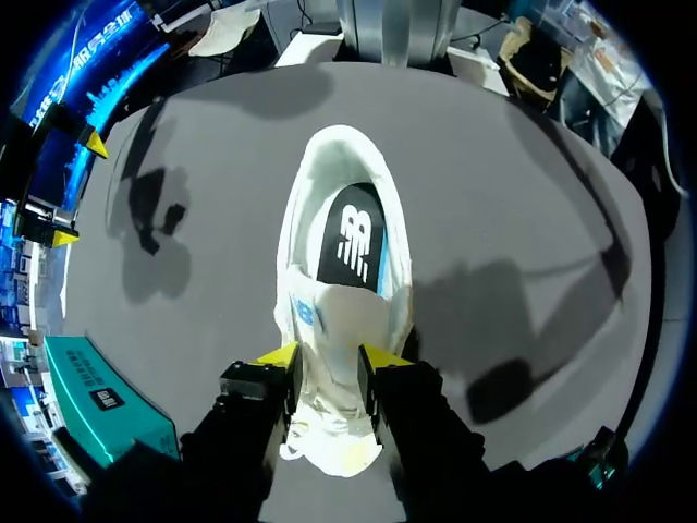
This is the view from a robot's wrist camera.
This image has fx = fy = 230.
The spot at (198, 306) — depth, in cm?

23.8

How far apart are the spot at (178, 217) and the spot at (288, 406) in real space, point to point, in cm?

30.3

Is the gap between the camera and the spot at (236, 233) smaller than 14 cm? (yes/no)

No

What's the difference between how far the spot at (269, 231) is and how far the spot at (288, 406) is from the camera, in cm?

16.6

